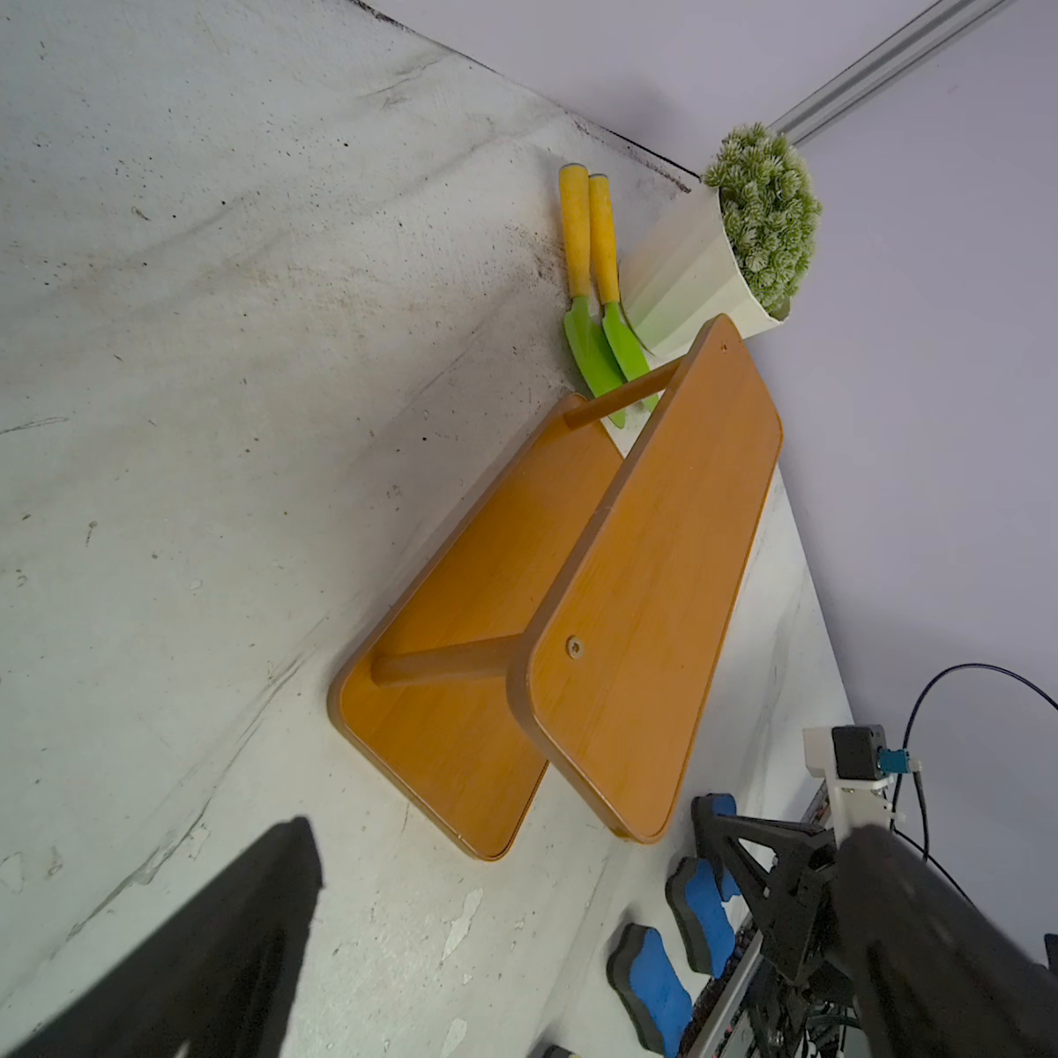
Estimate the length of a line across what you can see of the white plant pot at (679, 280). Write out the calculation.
Real size ≈ 11.4 cm
Edge pixels: (624, 313), (733, 257)
Size in pixels = √((733 - 624)² + (313 - 257)²) = 123 px
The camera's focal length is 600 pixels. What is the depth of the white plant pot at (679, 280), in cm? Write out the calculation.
Distance = focal length · real size / size in pixels = 600 · 11.4 / 123 = 55.6 cm
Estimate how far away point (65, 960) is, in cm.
20.7
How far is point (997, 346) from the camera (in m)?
0.64
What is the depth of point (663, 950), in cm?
39.7
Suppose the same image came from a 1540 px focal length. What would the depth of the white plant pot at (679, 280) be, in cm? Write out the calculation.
Distance = focal length · real size / size in pixels = 1540 · 11.4 / 123 = 142.7 cm
